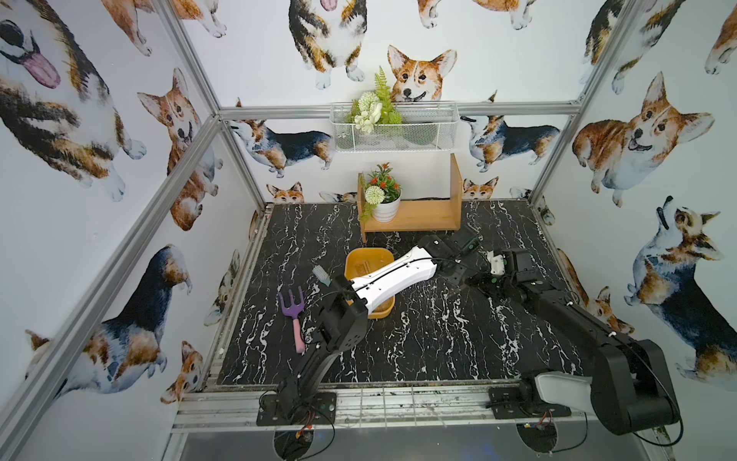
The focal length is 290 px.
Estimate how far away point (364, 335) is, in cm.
56.3
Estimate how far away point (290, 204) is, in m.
1.249
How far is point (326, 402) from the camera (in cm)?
75.8
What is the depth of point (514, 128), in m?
1.029
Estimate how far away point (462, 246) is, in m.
0.664
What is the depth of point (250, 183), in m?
1.146
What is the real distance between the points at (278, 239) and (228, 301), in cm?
27.7
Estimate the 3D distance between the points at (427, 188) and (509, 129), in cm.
37.9
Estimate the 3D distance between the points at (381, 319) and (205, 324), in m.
0.537
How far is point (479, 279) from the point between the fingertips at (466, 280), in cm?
11.0
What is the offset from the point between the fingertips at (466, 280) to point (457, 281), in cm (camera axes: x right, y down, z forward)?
-5.7, -2.0, -12.6
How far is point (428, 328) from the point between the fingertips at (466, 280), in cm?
19.0
